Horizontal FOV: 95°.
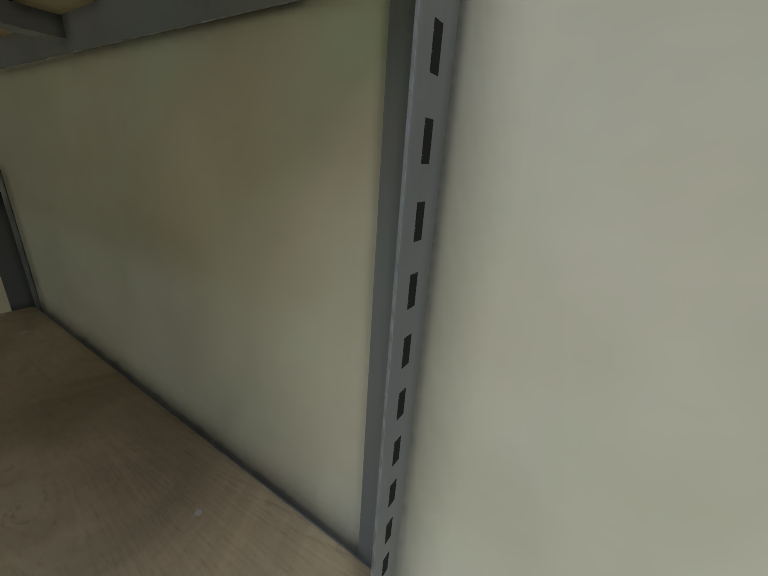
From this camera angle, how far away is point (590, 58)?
0.14 metres

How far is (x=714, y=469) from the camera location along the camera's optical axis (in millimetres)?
156

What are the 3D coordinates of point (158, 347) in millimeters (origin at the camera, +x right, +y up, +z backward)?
(-295, -78, -457)

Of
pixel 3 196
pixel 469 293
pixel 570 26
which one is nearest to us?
pixel 570 26

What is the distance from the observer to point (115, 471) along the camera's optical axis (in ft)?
1.26

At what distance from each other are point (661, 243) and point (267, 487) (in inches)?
16.18

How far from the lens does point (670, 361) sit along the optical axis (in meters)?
0.15

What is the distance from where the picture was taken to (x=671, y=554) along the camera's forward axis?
17.5 cm

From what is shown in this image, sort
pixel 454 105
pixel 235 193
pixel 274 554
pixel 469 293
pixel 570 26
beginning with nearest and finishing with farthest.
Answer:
pixel 570 26 < pixel 454 105 < pixel 469 293 < pixel 235 193 < pixel 274 554

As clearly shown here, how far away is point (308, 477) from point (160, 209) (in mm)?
310

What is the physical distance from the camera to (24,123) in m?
0.51

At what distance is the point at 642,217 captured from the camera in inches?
5.78

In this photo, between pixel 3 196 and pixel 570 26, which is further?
pixel 3 196

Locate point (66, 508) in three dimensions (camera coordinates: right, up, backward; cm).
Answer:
(-31.1, -21.6, -34.3)

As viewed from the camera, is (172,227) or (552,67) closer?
(552,67)

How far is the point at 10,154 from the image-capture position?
58.6cm

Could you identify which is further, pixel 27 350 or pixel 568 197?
pixel 27 350

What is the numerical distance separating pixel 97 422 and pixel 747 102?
25.13 inches

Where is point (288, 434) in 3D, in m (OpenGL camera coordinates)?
(-0.093, -0.142, -0.340)

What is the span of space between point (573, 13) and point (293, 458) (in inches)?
15.15

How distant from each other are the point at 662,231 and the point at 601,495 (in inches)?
5.54

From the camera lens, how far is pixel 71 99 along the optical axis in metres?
0.41

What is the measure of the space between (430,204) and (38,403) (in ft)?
1.98
